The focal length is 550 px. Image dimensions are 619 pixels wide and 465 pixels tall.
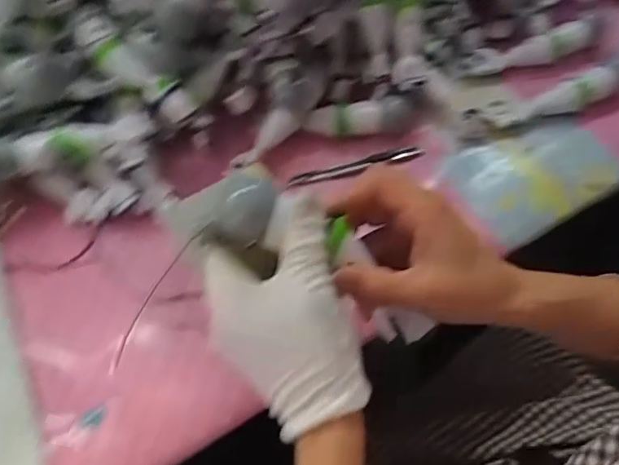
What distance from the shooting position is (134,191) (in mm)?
498

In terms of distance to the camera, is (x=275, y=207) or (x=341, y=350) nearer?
(x=341, y=350)

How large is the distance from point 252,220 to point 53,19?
343mm

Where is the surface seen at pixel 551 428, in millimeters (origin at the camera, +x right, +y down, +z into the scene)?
(237, 192, 539)

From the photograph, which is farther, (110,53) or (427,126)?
(427,126)

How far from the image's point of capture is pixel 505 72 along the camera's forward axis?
0.572m

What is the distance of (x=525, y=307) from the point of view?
0.334 m

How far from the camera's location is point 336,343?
0.279 m

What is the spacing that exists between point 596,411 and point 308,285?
1.342 feet

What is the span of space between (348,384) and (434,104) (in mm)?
336

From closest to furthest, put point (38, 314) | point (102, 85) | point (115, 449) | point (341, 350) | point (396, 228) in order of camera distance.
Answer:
point (341, 350), point (396, 228), point (115, 449), point (38, 314), point (102, 85)

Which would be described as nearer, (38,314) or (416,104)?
(38,314)

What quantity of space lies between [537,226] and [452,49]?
0.725 ft

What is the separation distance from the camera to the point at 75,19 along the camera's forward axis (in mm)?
509

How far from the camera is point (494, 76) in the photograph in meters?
0.573

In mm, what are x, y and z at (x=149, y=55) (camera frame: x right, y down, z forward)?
(-141, -156, 493)

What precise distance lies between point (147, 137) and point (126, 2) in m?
0.119

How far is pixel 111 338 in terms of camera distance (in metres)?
0.423

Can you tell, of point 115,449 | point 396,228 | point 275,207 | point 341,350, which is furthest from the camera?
point 115,449

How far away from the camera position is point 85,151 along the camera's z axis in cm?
47.8

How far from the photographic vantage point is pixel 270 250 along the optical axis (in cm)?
31.7

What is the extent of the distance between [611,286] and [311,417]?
230mm

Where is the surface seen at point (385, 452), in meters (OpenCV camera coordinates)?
(0.080, 0.230, 0.581)
